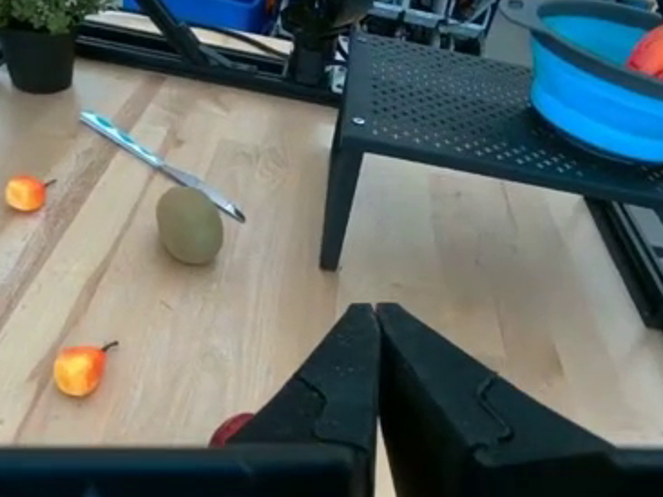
Tell me how far into the scene the slim blue-handled knife sits, measured from the camera. Reply in plain English.
The slim blue-handled knife lies at roughly 24.1 inches from the camera.
Between the fruit at (189, 216) and the slim blue-handled knife at (91, 120), how far is it? Reply in plain English.
Straight-line distance, the slim blue-handled knife at (91, 120) to the fruit at (189, 216): 8.7 inches.
Across, is the fruit at (189, 216) bigger than 4 inches?
No.
